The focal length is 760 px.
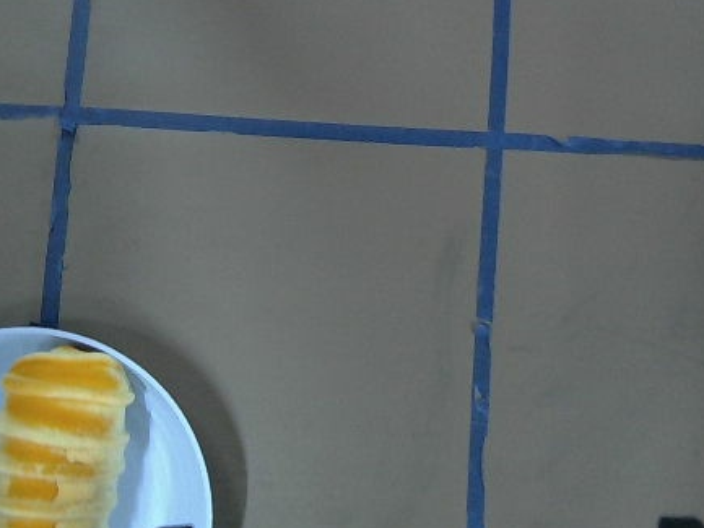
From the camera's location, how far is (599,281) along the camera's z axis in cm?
43.0

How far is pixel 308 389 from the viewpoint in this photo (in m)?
0.426

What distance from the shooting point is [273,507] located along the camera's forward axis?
16.61 inches

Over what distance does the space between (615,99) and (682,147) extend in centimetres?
4.7

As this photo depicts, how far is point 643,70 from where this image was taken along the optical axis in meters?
0.438

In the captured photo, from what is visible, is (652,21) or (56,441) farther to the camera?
(652,21)

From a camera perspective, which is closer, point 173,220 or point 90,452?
point 90,452

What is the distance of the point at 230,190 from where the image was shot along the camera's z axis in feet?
1.418

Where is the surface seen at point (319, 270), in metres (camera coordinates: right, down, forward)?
(-0.018, 0.004, 0.430)

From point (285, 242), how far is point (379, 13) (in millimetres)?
144

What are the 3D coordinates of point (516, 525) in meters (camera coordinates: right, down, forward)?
(0.092, 0.146, 0.421)

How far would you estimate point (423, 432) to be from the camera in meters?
0.424

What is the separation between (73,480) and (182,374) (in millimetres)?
79

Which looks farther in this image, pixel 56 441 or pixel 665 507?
pixel 665 507

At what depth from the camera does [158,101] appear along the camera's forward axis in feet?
1.428

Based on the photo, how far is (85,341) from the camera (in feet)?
1.325

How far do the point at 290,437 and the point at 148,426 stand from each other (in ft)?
0.258

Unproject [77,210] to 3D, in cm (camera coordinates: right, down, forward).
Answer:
(-15.6, -3.0, 43.1)

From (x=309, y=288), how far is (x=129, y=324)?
104mm

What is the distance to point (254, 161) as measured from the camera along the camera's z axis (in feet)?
1.421

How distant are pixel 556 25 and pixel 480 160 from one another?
92 mm
